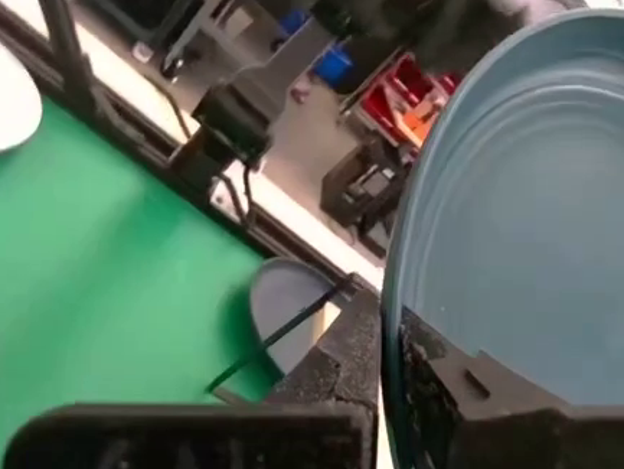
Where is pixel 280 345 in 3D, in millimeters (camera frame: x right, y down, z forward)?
(-32, 114, 484)

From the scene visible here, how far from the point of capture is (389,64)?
3.445 meters

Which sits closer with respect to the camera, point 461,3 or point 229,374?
point 461,3

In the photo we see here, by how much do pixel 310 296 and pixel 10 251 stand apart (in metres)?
0.322

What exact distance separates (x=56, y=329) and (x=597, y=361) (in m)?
0.344

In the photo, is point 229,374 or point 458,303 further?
point 229,374

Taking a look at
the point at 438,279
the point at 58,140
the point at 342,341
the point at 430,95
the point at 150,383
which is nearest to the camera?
the point at 342,341

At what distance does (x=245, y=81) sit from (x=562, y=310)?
423 millimetres

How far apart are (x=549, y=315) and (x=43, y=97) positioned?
20.34 inches

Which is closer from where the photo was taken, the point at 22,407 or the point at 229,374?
the point at 22,407

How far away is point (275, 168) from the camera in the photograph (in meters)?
2.718

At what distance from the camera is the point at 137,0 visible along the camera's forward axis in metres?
2.438

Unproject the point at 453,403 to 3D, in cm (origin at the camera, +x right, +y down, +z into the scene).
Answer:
(1.8, 2.2, 5.9)

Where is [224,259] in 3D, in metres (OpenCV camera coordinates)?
(-0.099, 0.028, 0.533)

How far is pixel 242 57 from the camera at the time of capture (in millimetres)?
2858

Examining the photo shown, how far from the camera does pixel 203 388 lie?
15.95 inches

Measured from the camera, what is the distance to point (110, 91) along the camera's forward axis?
0.551 meters

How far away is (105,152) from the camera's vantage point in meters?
0.503

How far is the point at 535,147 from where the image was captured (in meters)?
0.149

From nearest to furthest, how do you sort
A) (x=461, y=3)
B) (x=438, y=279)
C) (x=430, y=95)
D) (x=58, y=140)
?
1. (x=438, y=279)
2. (x=461, y=3)
3. (x=58, y=140)
4. (x=430, y=95)

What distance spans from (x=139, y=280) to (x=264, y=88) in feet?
0.772

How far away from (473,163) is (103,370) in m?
0.319

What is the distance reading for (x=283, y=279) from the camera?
554 millimetres
